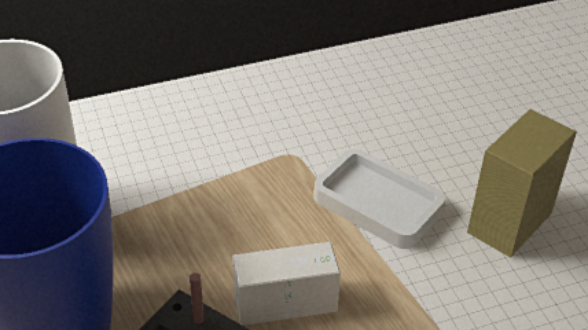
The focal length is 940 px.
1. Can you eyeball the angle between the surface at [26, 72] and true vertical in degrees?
About 0°
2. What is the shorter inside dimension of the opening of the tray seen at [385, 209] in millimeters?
About 40 mm
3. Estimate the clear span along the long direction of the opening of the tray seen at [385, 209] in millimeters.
About 70 mm
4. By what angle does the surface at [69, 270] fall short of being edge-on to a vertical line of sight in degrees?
About 3°
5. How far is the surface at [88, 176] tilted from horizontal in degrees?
About 88°
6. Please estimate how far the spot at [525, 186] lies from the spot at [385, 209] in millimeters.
About 103 mm
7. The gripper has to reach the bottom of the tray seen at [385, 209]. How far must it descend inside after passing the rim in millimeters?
About 8 mm
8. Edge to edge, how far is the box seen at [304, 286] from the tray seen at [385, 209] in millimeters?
About 51 mm
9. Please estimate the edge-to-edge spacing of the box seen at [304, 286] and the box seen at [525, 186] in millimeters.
About 103 mm
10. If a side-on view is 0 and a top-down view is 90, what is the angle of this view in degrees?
About 43°
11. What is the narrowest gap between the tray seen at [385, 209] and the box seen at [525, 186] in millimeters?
About 22 mm
